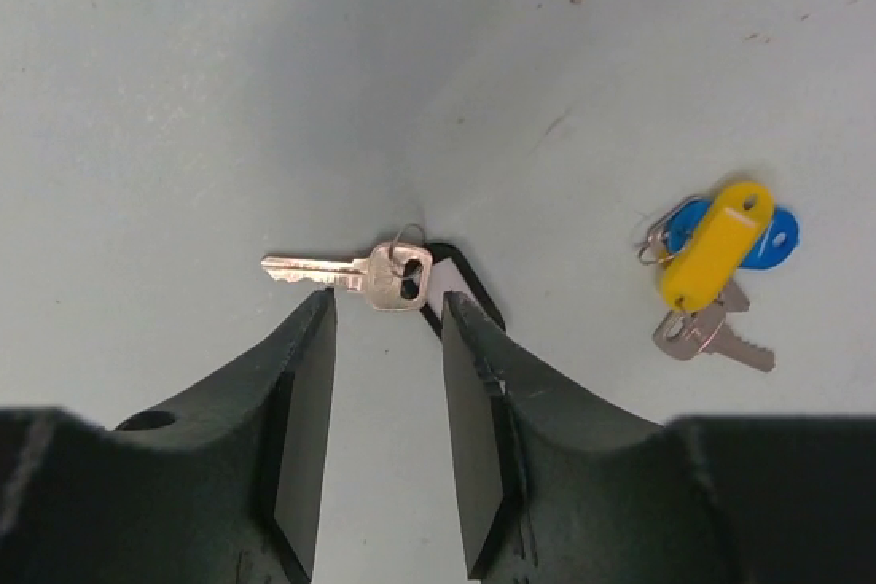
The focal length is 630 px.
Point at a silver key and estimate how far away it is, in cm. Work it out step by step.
Position in the image: (376, 276)
Edge pixels: (261, 264), (428, 280)
Span in the image = sqrt((428 - 261)**2 + (280 - 264)**2) = 168 px
Real span ~ 5.3 cm
Depth = focal length * real span / span in the image = 630 * 5.3 / 168 = 19.9 cm
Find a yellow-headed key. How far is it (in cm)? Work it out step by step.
Position in the image: (741, 212)
Edge pixels: (672, 308), (760, 186)
Span in the image = sqrt((760 - 672)**2 + (308 - 186)**2) = 150 px
Real span ~ 4.8 cm
Depth = focal length * real span / span in the image = 630 * 4.8 / 150 = 20.2 cm
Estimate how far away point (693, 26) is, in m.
0.178
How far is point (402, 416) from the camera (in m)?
0.223
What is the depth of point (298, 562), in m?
0.091
